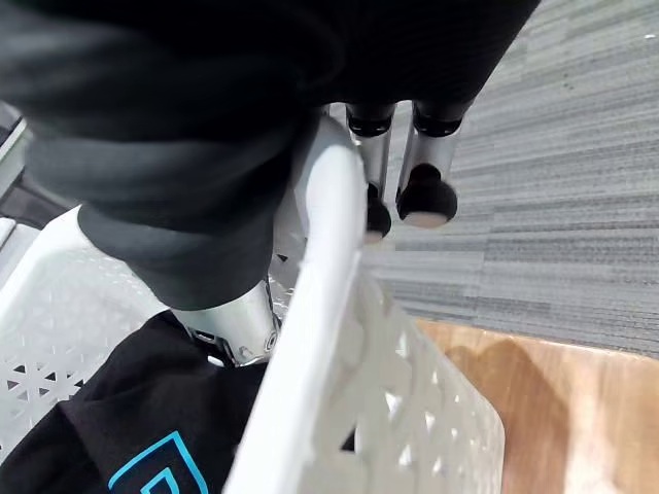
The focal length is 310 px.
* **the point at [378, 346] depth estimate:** 6.7 centimeters
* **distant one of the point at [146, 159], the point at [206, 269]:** the point at [206, 269]
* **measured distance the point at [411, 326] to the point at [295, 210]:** 4.3 centimeters
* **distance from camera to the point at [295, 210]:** 6.8 centimeters
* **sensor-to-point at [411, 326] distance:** 8.1 centimeters
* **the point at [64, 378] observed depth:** 19.1 centimeters
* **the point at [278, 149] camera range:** 5.6 centimeters
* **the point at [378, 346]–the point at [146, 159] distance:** 5.5 centimeters
